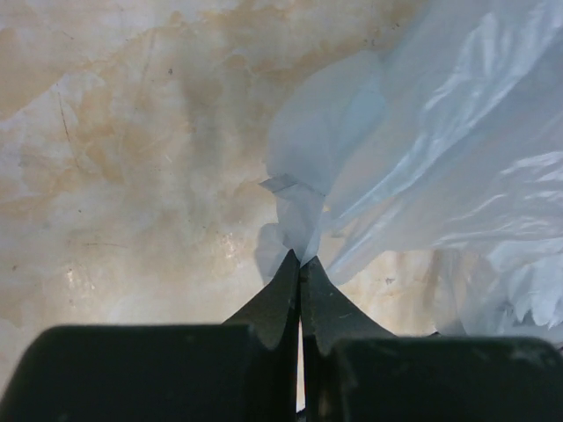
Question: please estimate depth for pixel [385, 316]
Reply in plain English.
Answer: Pixel [385, 316] sits 32 centimeters from the camera.

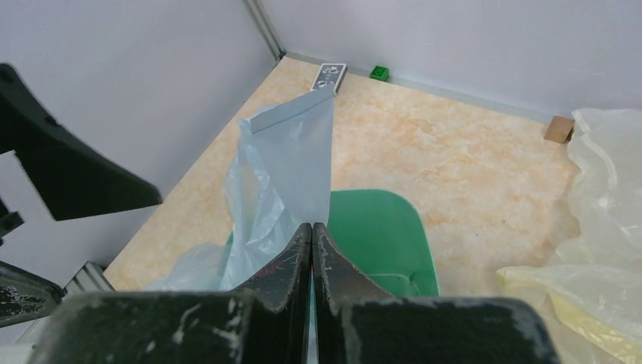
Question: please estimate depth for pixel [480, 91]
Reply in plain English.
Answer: Pixel [480, 91] sits 64 centimeters from the camera.

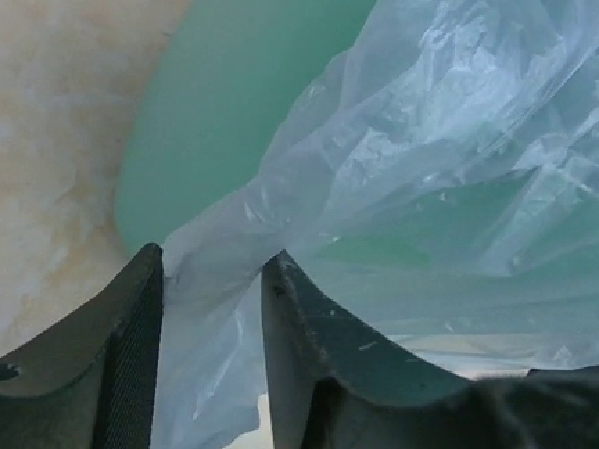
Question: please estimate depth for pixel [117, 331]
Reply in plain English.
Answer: Pixel [117, 331] sits 9 centimeters from the camera.

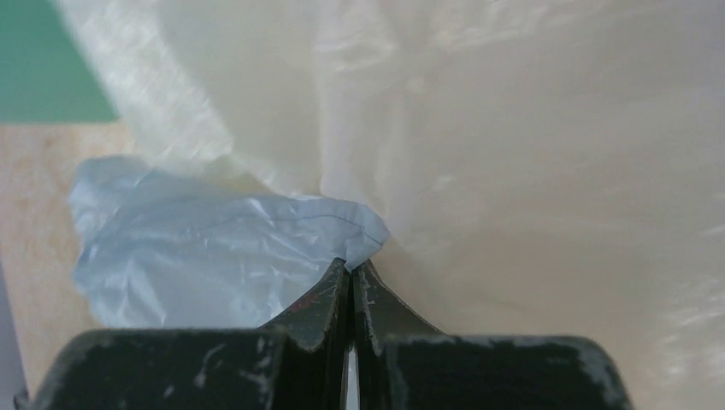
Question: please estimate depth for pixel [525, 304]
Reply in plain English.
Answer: Pixel [525, 304] sits 19 centimeters from the camera.

